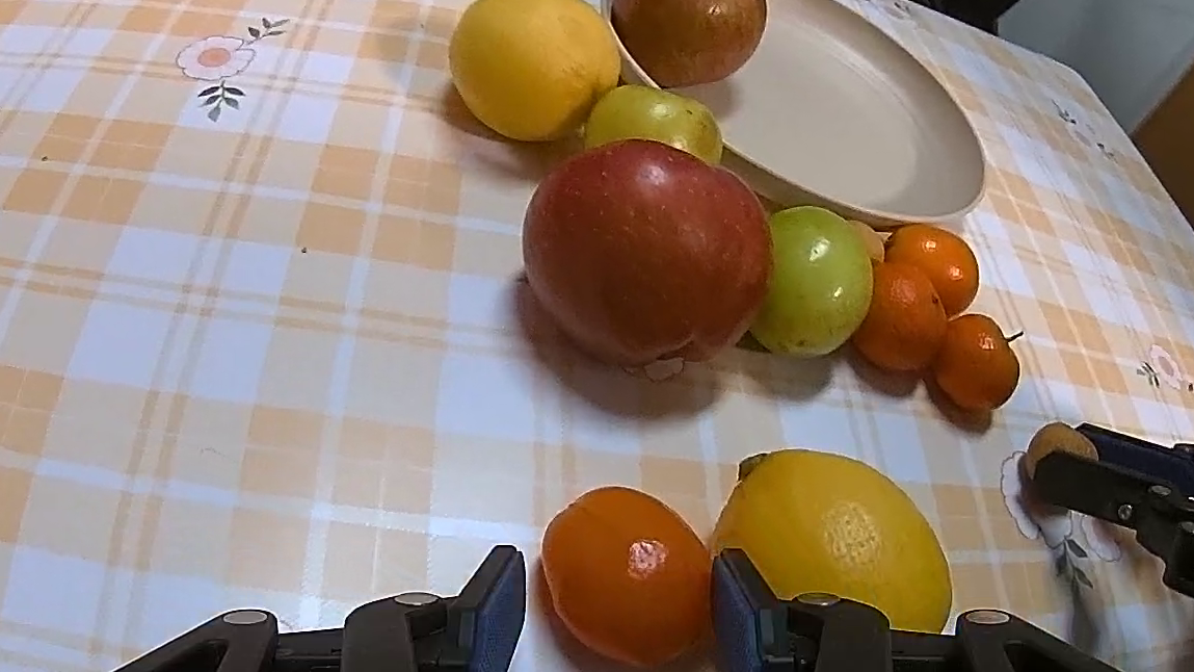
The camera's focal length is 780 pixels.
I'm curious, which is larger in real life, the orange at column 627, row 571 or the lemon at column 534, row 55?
The lemon
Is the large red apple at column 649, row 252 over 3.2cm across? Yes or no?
Yes
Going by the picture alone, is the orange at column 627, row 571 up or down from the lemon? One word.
Down
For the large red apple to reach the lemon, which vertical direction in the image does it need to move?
Up
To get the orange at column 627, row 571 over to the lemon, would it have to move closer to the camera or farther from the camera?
Farther
